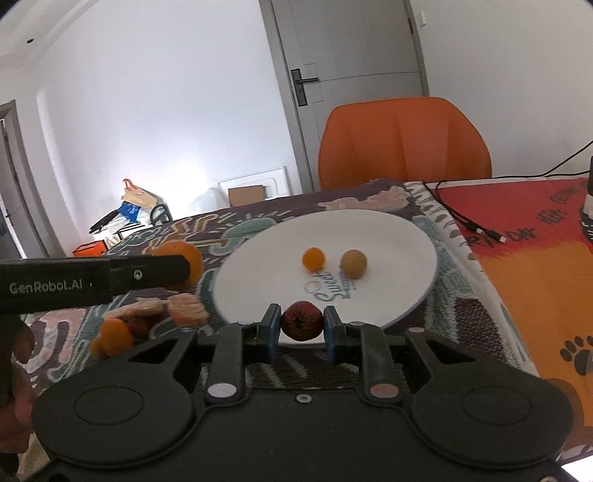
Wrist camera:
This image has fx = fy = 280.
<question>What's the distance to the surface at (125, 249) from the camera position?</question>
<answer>490 mm.</answer>
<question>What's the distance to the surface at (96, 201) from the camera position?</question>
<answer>1912 mm.</answer>
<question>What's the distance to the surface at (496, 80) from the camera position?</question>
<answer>697 mm.</answer>
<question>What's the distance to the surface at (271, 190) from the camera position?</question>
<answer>1759 mm.</answer>
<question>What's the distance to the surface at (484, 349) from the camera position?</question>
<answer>156 mm.</answer>
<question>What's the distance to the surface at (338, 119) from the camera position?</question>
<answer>686 mm.</answer>
